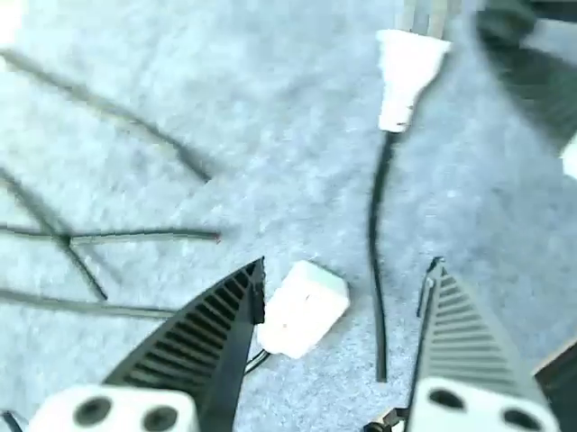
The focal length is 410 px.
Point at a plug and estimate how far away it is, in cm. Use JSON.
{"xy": [311, 299], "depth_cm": 19.7}
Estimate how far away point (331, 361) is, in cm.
24.1
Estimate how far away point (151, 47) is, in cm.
16.5
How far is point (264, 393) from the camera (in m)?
0.25
